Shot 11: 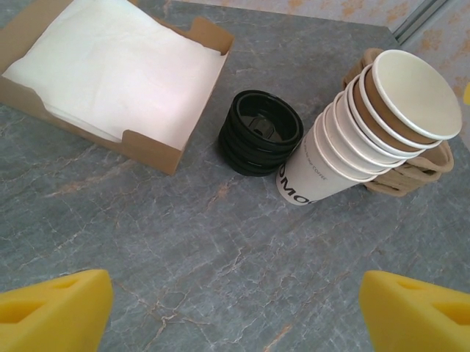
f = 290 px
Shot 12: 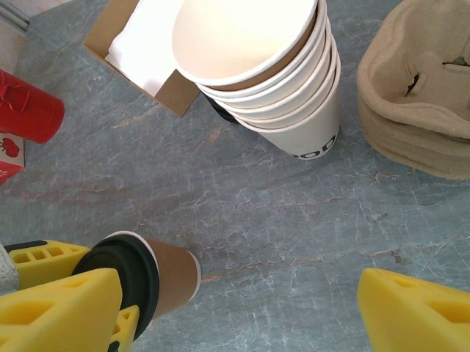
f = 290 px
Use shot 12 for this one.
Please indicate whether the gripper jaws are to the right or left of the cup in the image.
right
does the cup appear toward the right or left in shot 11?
right
